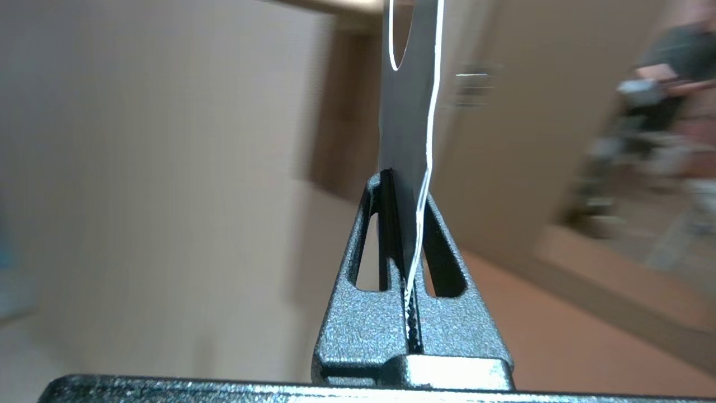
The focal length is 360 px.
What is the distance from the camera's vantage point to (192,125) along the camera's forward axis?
1.407 feet

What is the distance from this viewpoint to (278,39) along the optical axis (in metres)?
0.333

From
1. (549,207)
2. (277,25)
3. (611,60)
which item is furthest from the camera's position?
(549,207)

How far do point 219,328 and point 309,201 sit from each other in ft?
0.958

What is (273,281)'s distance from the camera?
0.438 m

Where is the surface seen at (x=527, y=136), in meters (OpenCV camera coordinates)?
(0.364, -0.142, 0.786)

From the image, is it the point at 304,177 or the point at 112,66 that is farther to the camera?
the point at 112,66

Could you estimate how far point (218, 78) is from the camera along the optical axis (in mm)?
385

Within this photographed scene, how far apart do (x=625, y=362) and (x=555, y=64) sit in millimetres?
613

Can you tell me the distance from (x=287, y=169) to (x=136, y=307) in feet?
1.621

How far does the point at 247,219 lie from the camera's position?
0.430 metres

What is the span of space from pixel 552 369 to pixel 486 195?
1.284 ft

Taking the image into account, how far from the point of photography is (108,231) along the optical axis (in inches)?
24.44

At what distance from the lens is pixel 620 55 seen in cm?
66.6

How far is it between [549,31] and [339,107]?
0.613 metres

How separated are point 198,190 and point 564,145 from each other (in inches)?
27.80

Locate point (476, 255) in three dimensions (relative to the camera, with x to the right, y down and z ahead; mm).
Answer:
(301, 138, 931)

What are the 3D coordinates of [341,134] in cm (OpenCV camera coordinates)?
(-1.6, -5.8, 31.0)

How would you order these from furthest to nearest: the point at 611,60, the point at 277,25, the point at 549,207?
the point at 549,207
the point at 611,60
the point at 277,25

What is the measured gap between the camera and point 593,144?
72.9 cm

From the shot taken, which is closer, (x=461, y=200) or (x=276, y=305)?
(x=276, y=305)

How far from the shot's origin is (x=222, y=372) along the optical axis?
1.862ft

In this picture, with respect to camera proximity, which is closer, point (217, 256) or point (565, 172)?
point (217, 256)
